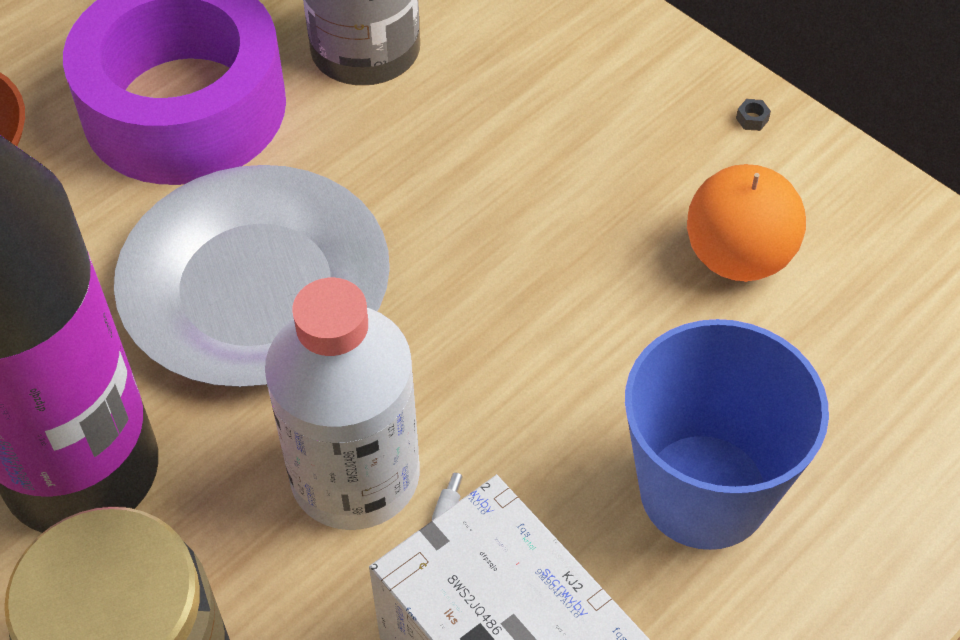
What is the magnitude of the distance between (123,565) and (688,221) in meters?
0.338

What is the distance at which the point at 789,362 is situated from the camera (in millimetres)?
664

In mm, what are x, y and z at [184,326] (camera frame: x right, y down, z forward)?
(-149, 3, 759)

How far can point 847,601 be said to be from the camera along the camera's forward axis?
67.9cm

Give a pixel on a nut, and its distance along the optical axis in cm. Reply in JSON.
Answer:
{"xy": [756, 109], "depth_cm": 84.5}

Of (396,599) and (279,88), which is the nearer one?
(396,599)

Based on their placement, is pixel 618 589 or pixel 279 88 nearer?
pixel 618 589

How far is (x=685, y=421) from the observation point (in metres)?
0.714

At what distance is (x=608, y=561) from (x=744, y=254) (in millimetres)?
169

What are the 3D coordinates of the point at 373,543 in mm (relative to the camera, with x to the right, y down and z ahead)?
(-49, 104, 697)

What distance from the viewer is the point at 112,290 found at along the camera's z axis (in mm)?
780

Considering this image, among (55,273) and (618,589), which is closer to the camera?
(55,273)

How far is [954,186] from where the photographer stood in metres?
1.232

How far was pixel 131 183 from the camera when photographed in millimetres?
821

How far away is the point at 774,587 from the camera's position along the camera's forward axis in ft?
2.241

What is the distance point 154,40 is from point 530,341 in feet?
0.944

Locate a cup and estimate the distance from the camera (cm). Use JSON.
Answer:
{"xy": [721, 428], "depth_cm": 71.7}

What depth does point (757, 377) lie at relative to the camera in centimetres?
68.4

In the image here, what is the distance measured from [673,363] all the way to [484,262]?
0.147m
